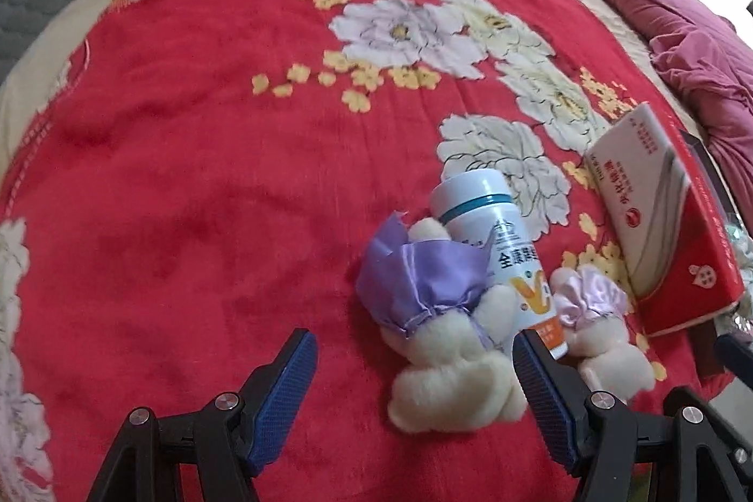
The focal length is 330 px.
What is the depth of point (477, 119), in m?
0.24
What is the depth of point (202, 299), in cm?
13.8
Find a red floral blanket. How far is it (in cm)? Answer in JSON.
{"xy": [273, 92], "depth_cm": 20.3}
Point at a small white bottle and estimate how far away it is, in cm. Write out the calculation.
Pixel: (473, 204)
Opposite edges: (454, 176), (558, 319)
Span in pixels = sqrt((558 - 454)**2 + (319 - 176)**2) = 177 px
Actual span ~ 9.3 cm
Distance from the camera = focal length * actual span / span in pixels = 330 * 9.3 / 177 = 17.3 cm
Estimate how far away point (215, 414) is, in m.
0.07
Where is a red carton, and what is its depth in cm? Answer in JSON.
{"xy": [682, 269], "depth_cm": 18.8}
